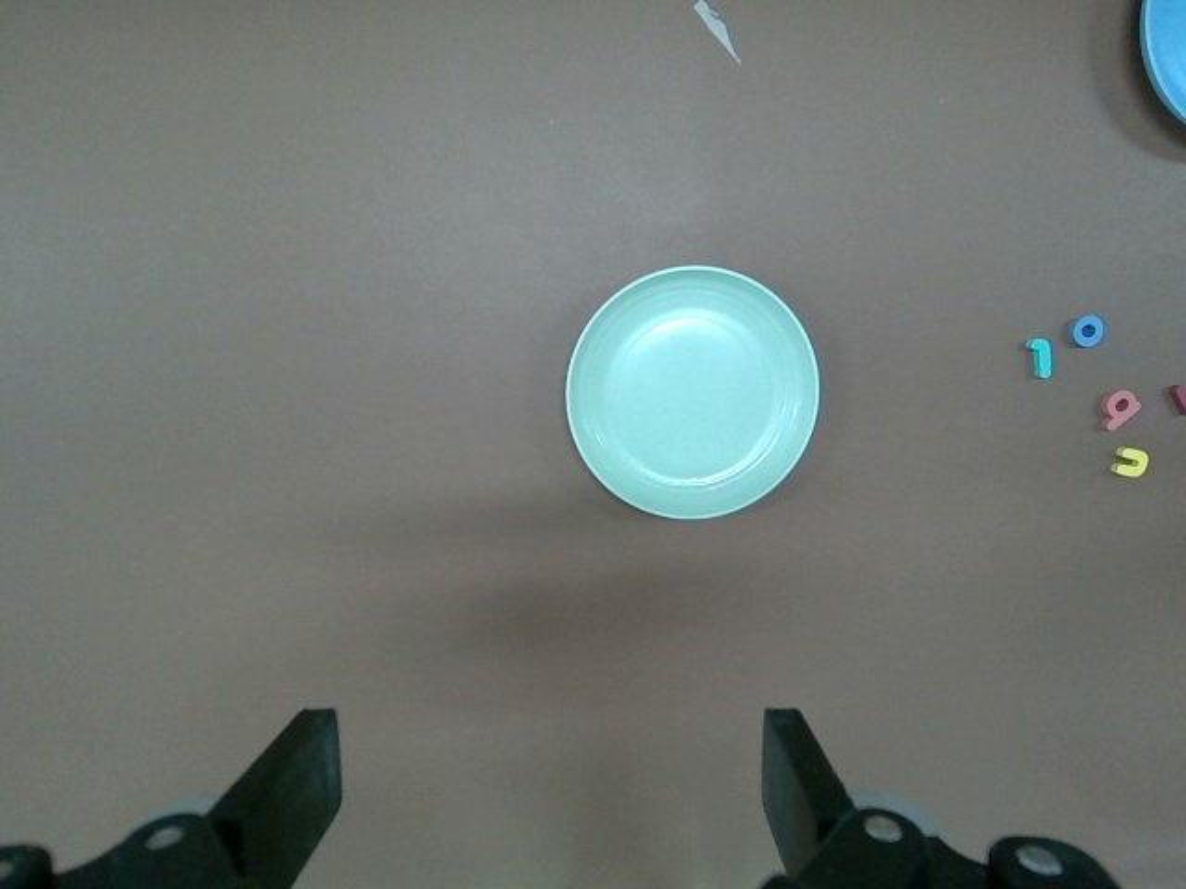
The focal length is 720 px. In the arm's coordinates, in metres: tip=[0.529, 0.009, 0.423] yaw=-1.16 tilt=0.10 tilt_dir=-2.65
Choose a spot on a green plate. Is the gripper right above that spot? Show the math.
Green plate: pixel (693, 375)
Spot straight below the gripper: (580, 434)
Offset right in the picture ≈ 0.091 m
Offset up in the picture ≈ 0.042 m
Picture right, in the arm's axes = (cos(yaw), sin(yaw)) = (cos(-1.16), sin(-1.16)) = (0.399, -0.917)
Picture up, in the arm's axes = (-sin(yaw), cos(yaw)) = (0.917, 0.399)
Move = offset right * picture right + offset up * picture up = 0.091 * (0.399, -0.917) + 0.042 * (0.917, 0.399) = (0.075, -0.067) m
Goal = tip + move = (0.529, 0.009) + (0.075, -0.067) = (0.604, -0.058) m
Distance to move = sqrt(0.075^2 + (-0.067)^2) = 0.101 m
Lined up (within 0.02 m)? 0.101 >= 0.02, so no
